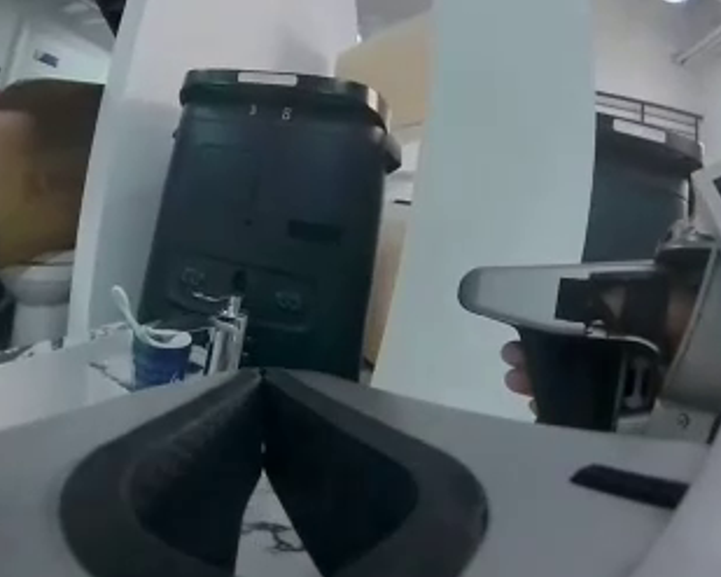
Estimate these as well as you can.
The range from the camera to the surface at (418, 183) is 419 mm.
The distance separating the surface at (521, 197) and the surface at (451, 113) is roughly 127 mm.
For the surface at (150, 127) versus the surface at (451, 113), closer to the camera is the surface at (451, 113).
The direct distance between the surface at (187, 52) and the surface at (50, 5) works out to 3334 mm.
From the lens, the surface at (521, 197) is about 404 mm away.
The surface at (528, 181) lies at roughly 400 mm from the camera.
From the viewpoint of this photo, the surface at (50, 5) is 1847 mm away.
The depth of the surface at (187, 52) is 862 mm.
